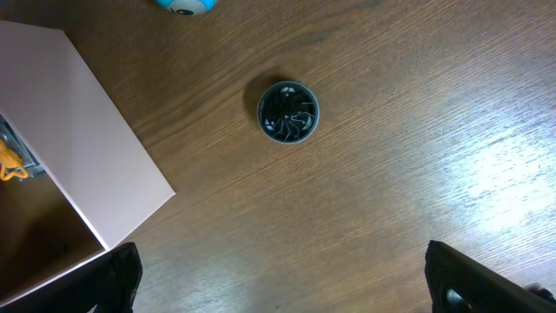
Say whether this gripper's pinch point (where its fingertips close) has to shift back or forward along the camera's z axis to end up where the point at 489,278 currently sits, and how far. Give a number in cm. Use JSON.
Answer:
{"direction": "back", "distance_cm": 2.7}

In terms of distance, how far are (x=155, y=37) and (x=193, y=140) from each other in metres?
0.099

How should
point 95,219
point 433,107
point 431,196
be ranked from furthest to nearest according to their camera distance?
1. point 431,196
2. point 433,107
3. point 95,219

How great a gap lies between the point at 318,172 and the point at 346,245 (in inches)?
3.35

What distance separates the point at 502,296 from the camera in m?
0.063

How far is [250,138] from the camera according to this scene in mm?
270

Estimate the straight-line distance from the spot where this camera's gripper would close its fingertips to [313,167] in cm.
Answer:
18.0

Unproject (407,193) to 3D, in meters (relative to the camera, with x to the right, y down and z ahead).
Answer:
(0.124, 0.036, 0.265)

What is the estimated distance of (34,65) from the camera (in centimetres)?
21.4

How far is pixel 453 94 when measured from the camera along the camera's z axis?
235 millimetres

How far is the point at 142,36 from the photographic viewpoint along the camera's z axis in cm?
25.5

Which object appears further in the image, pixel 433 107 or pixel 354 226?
pixel 354 226

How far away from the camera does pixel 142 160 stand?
0.283m

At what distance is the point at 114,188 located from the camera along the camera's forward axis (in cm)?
23.7

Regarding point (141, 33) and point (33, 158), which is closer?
point (33, 158)

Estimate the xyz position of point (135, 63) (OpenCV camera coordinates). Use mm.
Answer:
(-131, -87, 263)

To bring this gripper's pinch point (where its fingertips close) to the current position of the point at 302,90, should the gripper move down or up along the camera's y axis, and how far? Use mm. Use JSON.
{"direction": "up", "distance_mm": 87}

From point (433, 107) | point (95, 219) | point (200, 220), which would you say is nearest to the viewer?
point (95, 219)

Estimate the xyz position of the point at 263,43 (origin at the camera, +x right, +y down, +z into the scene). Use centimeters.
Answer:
(-1.0, -9.7, 24.3)

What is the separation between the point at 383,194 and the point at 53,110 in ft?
0.942

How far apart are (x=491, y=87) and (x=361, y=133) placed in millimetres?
109

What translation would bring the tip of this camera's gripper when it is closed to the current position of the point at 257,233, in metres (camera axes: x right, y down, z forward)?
(-0.019, 0.048, 0.205)

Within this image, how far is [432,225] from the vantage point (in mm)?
271

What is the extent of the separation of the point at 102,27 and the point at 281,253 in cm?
28.2

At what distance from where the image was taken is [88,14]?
25.5cm

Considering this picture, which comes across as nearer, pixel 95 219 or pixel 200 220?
pixel 95 219

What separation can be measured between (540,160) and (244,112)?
26.3cm
